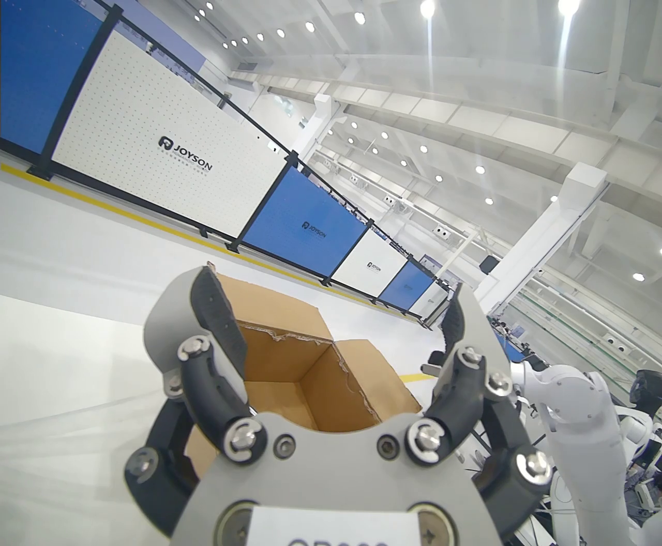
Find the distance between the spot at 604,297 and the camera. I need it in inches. 297.4 inches.
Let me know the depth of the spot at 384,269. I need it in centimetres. 425.1 centimetres.
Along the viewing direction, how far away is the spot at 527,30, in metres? 5.377 metres.
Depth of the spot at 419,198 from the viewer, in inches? 402.8 inches.
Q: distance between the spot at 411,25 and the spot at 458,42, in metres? 1.548 metres.
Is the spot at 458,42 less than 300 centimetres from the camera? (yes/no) No.
